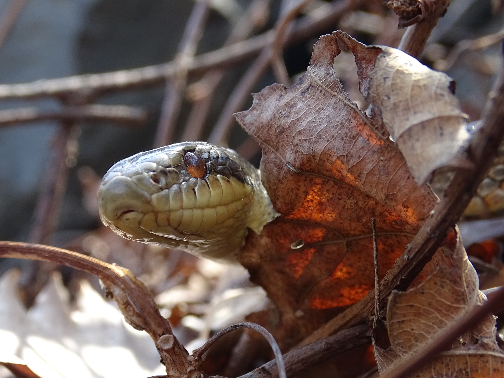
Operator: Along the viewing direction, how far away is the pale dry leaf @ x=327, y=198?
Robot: 4.0 inches, roughly.
